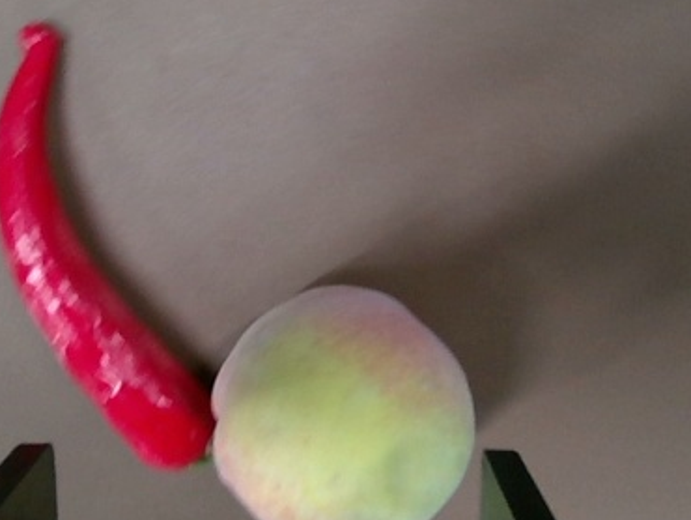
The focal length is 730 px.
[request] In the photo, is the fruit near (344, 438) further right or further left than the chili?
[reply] right
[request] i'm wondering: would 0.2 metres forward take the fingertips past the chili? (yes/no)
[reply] yes
